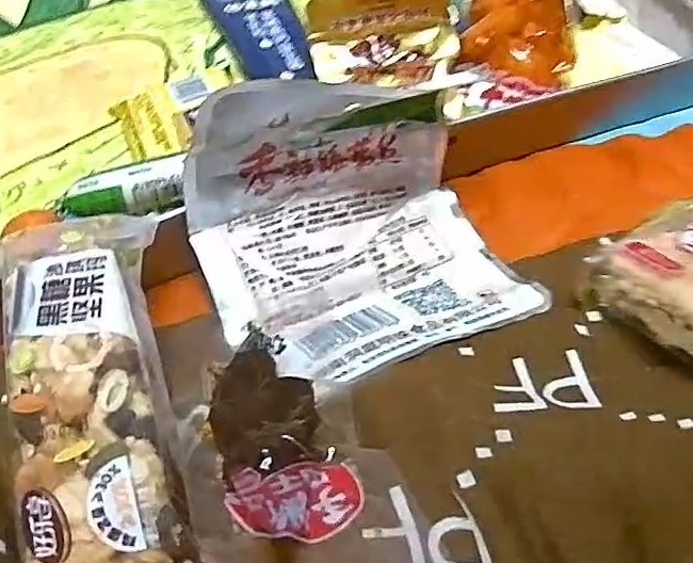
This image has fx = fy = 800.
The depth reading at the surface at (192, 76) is 34.2 centimeters.
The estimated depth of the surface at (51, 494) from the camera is 15.8 centimeters.
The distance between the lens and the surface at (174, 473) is 17.3 centimeters.
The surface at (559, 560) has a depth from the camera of 16.3 centimeters.
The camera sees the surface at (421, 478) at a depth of 18.0 centimeters.
